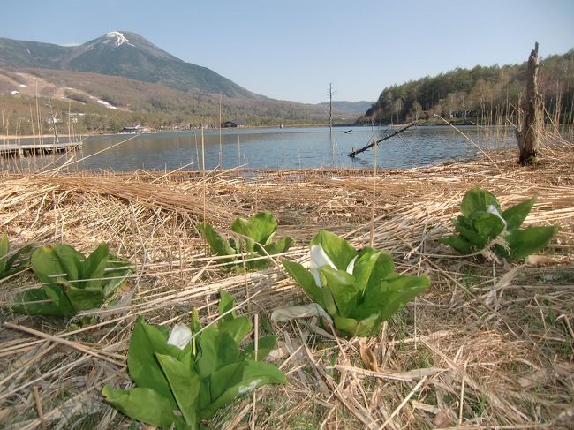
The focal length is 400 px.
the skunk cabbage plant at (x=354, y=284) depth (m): 1.192
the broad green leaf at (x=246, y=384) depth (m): 1.041
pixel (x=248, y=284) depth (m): 1.487
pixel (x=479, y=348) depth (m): 1.213
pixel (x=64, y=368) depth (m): 1.189
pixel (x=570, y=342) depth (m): 1.193
